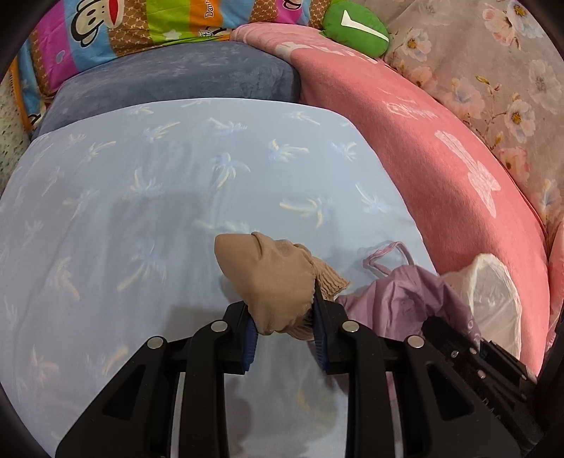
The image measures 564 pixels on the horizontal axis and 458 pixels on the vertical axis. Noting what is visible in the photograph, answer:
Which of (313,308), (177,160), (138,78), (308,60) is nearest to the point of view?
(313,308)

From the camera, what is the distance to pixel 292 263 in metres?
0.10

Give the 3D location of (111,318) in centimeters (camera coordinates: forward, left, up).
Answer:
(11.4, 13.3, -6.7)

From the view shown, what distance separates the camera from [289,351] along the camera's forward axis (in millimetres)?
141

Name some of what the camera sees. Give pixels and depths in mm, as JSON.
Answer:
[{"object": "sock", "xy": [271, 278], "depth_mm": 90}, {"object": "bed", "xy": [148, 218], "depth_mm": 163}]

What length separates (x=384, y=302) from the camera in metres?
0.12

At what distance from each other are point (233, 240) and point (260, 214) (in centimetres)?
10.0

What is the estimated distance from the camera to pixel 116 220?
6.01 inches

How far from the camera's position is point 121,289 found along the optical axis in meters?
0.13

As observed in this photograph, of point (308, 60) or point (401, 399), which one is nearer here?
point (401, 399)

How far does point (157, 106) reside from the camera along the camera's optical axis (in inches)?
9.70

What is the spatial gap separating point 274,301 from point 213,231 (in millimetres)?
106

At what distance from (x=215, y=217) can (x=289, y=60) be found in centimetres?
56.8

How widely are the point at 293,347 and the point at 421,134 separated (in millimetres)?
405

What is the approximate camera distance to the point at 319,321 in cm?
8.6

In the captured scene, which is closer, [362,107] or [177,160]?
[177,160]

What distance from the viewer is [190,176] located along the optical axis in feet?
0.64

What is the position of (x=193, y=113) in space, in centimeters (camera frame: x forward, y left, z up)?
(25.0, 13.0, 16.2)
